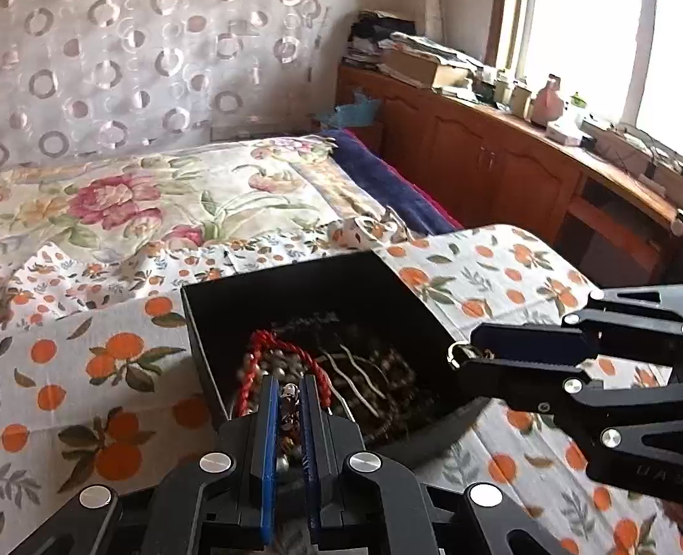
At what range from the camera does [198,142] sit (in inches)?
75.34

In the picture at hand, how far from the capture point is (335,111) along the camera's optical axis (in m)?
1.772

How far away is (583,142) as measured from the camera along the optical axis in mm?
1300

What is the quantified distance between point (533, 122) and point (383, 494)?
178.7cm

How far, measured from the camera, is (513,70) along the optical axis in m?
1.699

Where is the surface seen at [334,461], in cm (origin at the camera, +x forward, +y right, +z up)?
(8.1, -0.1, -4.2)

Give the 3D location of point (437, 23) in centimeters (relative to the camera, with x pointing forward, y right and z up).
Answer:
(176.7, 57.6, 139.6)

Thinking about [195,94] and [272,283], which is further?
[195,94]

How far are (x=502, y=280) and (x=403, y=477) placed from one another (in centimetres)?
32.5

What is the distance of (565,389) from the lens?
0.396 ft

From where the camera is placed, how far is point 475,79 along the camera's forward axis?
65.04 inches

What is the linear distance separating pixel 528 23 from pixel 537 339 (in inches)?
82.94

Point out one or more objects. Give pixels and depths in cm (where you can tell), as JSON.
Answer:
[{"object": "floral quilt", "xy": [139, 214], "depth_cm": 86.1}, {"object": "black open box", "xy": [308, 284], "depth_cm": 24.4}, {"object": "small earring", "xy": [287, 414]}]

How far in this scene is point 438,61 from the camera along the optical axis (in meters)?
1.501

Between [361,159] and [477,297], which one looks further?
[361,159]

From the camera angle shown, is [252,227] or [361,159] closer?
[252,227]

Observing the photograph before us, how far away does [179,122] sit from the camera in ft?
5.859

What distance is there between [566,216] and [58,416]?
4.789 ft
